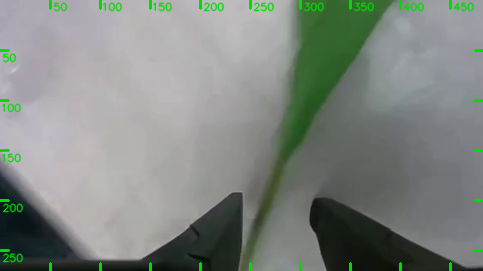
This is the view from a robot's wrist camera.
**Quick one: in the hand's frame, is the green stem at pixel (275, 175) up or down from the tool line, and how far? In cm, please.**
up by 1.0 cm

